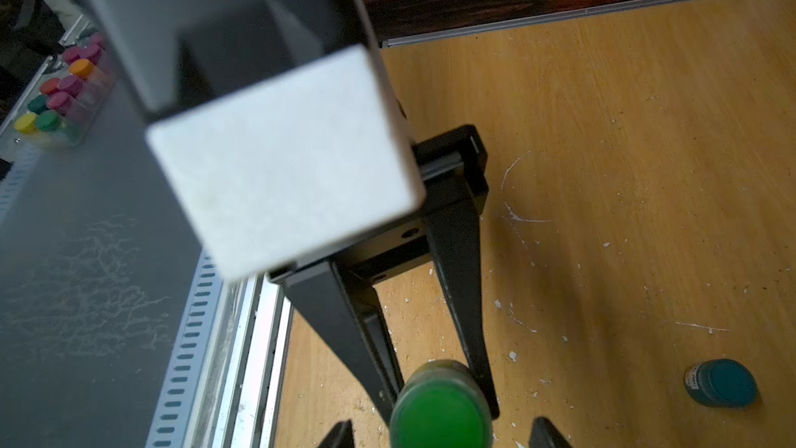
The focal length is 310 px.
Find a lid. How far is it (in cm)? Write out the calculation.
Position in the image: (440, 438)
Endpoints: (390, 434), (491, 434)
Apparent size = 491 - 390 = 101 px
Real size ~ 3.1 cm
Distance = focal length * real size / apparent size = 310 * 3.1 / 101 = 9.5 cm
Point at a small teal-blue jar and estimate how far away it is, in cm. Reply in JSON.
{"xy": [721, 384], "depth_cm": 23.6}
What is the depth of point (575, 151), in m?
0.380
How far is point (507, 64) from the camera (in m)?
0.456
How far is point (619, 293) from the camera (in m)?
0.307
